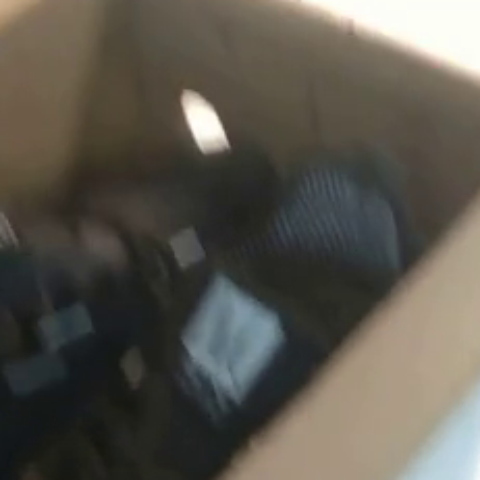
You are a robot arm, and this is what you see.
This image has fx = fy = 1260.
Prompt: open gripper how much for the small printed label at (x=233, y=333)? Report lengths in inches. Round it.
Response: around 1 in

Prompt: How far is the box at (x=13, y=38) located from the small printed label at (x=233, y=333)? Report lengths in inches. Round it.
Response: around 7 in

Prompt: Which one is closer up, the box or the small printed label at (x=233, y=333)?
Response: the small printed label

